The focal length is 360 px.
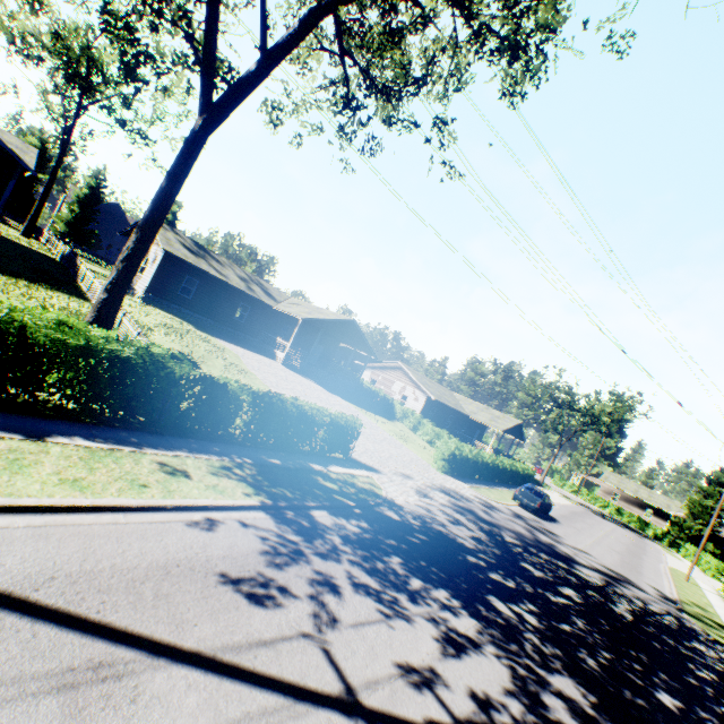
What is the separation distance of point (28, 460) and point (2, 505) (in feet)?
4.40

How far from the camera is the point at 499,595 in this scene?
9828 mm

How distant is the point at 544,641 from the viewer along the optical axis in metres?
8.52

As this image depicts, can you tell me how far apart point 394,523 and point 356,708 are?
6.95 meters

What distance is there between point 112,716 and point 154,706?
1.22 feet

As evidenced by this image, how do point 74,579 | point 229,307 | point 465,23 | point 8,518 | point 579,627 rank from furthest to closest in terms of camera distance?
point 229,307 → point 465,23 → point 579,627 → point 8,518 → point 74,579

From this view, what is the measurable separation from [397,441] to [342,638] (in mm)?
20640

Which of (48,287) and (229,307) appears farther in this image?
(229,307)

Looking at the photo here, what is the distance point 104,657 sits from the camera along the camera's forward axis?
3859 mm

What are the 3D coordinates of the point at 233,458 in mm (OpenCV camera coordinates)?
(-3649, 2749, 10289)

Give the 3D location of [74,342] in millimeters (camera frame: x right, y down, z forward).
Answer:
(-6248, -430, 7855)

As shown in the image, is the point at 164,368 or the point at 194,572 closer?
the point at 194,572

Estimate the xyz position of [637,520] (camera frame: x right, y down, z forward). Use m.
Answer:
(40.81, 23.54, 53.62)

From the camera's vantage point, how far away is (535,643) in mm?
8289

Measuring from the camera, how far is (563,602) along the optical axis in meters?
11.5

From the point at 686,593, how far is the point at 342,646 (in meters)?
27.8

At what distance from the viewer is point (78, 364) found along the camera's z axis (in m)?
8.08

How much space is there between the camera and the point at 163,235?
27312 millimetres

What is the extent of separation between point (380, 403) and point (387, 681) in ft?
116

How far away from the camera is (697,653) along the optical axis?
1265 cm

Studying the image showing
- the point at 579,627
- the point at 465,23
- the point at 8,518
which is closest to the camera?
the point at 8,518

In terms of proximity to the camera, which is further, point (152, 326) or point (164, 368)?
point (152, 326)

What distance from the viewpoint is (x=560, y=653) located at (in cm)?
835
